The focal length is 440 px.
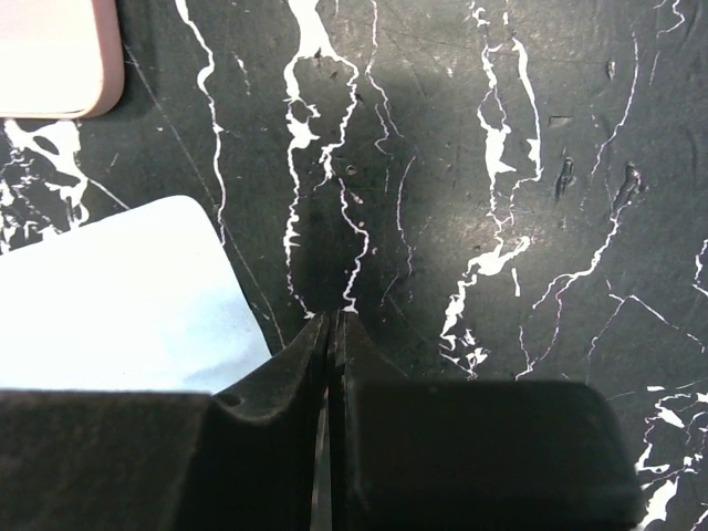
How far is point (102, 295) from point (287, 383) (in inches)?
5.11

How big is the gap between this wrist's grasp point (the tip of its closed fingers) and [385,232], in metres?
0.036

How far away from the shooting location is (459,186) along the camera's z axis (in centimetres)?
14.9

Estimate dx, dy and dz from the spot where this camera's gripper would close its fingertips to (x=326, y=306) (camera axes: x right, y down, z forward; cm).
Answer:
(-0.3, -0.2, 2.0)

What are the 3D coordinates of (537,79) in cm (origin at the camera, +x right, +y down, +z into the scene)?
(5.7, -5.9, 13.5)

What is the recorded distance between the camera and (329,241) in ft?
0.525

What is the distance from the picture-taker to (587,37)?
0.129 meters

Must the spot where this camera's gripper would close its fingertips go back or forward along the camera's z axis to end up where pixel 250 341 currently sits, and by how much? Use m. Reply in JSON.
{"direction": "forward", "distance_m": 0.029}

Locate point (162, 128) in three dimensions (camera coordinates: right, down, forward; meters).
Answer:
(-0.067, -0.049, 0.150)

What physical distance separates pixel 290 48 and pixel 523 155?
3.28 inches

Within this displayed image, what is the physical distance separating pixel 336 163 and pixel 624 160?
0.095m

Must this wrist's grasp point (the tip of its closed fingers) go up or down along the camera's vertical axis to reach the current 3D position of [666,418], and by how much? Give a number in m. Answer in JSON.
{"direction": "down", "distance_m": 0.044}

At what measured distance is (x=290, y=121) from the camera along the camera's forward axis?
0.478ft

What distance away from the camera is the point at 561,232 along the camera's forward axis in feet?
0.497

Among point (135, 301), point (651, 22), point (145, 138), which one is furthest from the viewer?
point (135, 301)

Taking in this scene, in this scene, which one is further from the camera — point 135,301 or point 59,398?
point 135,301

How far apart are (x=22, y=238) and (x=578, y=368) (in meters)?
0.225

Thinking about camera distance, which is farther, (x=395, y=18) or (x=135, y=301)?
(x=135, y=301)

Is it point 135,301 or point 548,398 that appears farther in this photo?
point 135,301

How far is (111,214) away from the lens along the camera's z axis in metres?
0.163

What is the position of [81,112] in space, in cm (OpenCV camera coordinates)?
(-8.7, -5.0, 13.6)

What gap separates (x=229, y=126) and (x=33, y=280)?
10.8cm

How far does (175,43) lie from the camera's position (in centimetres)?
14.0

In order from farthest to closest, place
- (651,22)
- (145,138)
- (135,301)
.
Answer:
(135,301) → (145,138) → (651,22)

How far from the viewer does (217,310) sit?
0.174 metres

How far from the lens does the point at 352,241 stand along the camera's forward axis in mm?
159
